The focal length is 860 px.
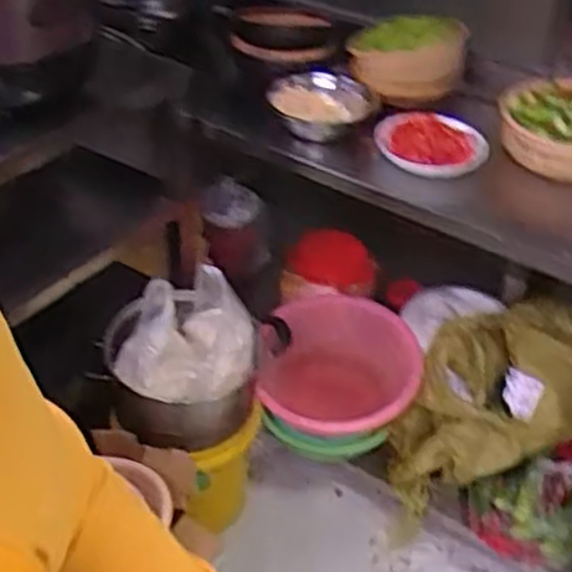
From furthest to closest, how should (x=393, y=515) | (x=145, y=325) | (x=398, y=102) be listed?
(x=393, y=515)
(x=398, y=102)
(x=145, y=325)

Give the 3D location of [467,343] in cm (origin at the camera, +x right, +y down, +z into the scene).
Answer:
(33.7, 10.6, 160.3)

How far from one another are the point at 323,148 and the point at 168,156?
0.304 metres

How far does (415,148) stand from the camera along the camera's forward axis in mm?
1403

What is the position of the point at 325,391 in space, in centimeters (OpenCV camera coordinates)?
(7.9, 20.9, 170.7)

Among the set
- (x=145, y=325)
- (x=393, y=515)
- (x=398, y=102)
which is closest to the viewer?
(x=145, y=325)

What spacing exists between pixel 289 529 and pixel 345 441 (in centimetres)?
27.2

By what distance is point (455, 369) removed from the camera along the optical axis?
161.8 cm

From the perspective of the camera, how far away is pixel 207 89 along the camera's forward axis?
1452 millimetres

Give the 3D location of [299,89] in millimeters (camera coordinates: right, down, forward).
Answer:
(24, -340, 1503)

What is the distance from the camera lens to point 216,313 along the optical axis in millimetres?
1539

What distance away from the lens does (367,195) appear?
1.356 m

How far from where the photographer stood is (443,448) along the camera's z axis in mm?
1603

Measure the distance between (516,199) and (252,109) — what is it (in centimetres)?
45.7

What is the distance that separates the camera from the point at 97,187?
163.0cm

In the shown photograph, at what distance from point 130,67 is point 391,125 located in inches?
17.76

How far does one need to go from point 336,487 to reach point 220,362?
428mm

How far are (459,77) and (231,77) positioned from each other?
1.327 feet

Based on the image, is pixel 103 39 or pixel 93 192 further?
pixel 93 192

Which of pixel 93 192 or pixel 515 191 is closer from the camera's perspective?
pixel 515 191

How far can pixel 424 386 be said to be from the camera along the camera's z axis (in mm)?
1647

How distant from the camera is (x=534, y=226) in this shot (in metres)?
1.379
